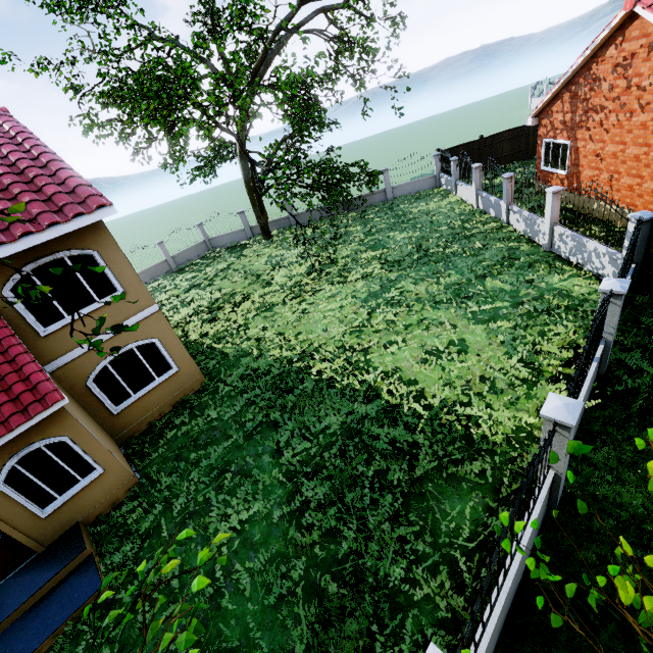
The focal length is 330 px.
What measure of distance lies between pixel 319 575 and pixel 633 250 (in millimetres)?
10486

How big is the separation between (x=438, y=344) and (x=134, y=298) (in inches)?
364

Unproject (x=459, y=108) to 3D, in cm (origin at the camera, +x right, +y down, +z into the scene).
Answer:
(2783, -4554, 6825)

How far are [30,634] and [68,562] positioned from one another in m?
1.13

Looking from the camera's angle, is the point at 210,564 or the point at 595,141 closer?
the point at 210,564

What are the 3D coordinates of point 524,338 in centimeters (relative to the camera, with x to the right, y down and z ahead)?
(578, 34, 952)

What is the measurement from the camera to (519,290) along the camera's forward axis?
11.1 meters

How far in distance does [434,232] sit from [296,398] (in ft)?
40.3

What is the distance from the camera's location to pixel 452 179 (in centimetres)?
2073

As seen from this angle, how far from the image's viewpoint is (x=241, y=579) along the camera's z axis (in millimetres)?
6332

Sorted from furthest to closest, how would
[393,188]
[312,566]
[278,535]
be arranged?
1. [393,188]
2. [278,535]
3. [312,566]

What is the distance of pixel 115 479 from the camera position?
8.34 metres

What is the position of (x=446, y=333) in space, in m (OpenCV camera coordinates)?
(3.89, 0.22, 10.59)

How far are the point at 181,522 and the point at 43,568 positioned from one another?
2936 millimetres

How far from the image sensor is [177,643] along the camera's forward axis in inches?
73.2

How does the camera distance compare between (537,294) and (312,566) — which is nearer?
(312,566)

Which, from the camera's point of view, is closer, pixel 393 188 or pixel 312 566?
pixel 312 566

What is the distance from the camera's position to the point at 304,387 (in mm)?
10062

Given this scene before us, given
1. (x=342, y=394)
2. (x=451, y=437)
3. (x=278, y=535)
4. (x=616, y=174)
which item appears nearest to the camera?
(x=278, y=535)

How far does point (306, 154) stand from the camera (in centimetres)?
1529

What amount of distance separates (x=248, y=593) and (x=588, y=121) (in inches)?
743

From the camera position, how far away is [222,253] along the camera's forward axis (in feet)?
83.2

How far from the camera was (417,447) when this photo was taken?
7.70 m
